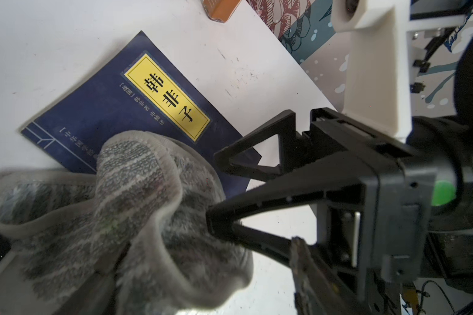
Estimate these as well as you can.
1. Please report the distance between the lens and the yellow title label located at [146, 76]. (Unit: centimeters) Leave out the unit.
20.2
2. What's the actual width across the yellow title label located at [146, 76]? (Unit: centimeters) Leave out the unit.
3.0
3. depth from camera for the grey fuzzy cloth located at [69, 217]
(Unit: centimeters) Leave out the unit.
13.7
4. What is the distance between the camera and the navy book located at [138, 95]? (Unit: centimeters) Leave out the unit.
19.7
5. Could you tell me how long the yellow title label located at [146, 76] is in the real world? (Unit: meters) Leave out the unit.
0.092
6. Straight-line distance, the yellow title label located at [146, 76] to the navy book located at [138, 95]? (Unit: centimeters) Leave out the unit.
2.0
